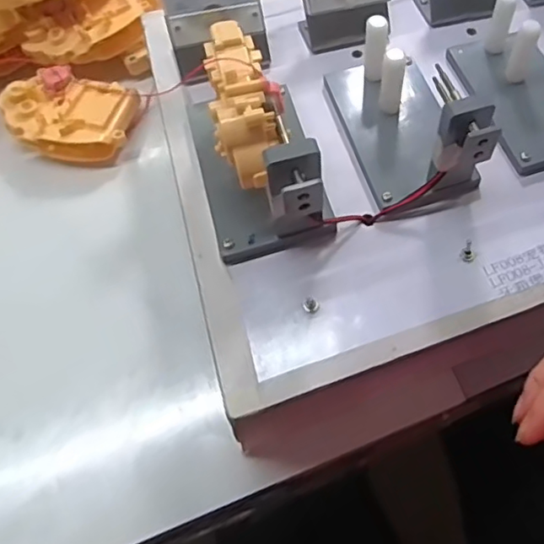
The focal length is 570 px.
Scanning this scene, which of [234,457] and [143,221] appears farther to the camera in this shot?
[143,221]

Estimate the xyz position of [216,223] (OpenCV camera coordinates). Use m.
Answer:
(-0.030, -0.031, 0.350)

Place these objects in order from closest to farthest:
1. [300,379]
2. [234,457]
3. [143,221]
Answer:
1. [300,379]
2. [234,457]
3. [143,221]

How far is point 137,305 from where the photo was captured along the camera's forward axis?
42.4cm

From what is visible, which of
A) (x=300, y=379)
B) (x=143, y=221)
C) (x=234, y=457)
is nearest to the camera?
(x=300, y=379)

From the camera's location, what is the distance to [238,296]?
338mm

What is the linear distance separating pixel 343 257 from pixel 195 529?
174 mm

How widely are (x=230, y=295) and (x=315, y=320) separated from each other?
50 millimetres

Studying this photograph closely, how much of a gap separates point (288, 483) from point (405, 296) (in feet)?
0.430

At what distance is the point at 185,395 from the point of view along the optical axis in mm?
391

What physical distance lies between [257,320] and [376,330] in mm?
66

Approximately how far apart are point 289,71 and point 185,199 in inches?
4.94

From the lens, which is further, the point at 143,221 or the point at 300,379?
the point at 143,221

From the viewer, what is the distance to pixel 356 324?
0.326m

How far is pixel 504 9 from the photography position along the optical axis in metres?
0.353

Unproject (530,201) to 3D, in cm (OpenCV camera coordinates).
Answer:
(16.8, -4.4, 34.3)

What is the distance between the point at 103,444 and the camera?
1.285ft

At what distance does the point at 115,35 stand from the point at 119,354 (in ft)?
0.838

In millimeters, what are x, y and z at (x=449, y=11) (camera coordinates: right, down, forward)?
(142, -210, 414)

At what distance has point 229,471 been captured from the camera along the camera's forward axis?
372 millimetres

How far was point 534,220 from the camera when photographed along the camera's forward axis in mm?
338

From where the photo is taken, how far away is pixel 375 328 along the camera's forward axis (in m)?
0.324
